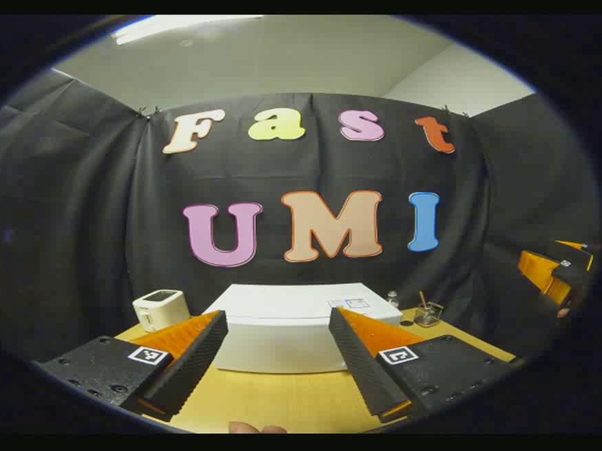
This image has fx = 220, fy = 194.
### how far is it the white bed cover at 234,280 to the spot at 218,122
This photo doesn't show any white bed cover.

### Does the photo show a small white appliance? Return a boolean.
true

